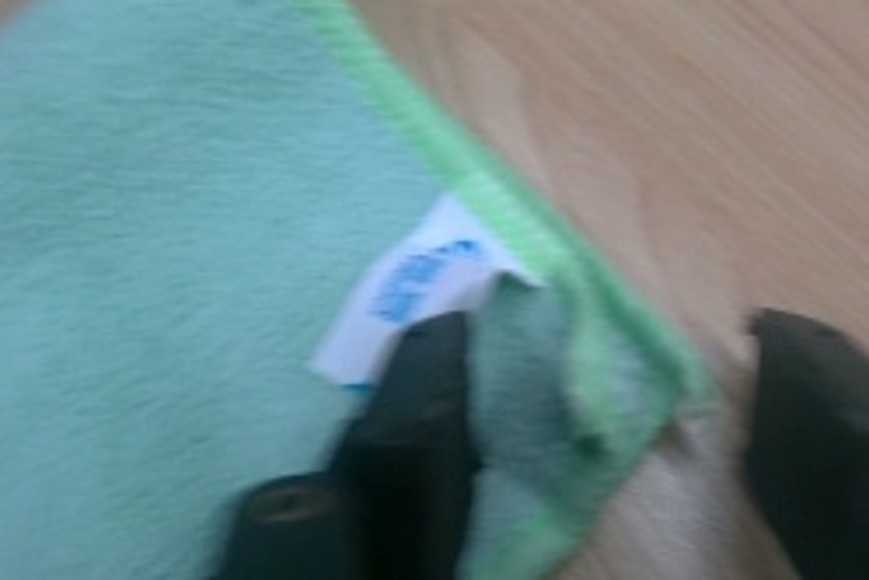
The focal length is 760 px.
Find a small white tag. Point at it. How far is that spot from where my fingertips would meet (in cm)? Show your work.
Where the fingertips would meet: pixel (606, 386), depth ≈ 11.2 cm
Small white tag: pixel (431, 277), depth ≈ 10.1 cm
Forward = object depth - fingertip depth = 10.1 - 11.2 = -1.1 cm
Right of the fingertips ≈ -2.4 cm
Down from the fingertips ≈ -1.5 cm
Distance = √(forward² + right² + down²) = √((-1.1)² + (-2.4)² + (-1.5)²) = 3.0 cm
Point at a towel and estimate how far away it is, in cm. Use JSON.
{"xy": [99, 232], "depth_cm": 11.0}
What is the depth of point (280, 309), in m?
0.101
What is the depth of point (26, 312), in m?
0.104
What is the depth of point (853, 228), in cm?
12.2
